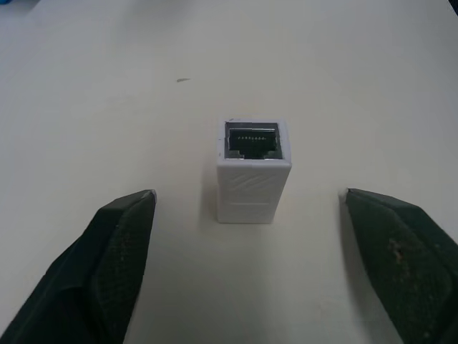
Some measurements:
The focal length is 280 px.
Prompt: Quick check: width of the white coupler, in cm? Leave out the unit.
Response: 2.0

Prompt: What's the depth to the white coupler, in cm? Leave out the unit.
Response: 7.9

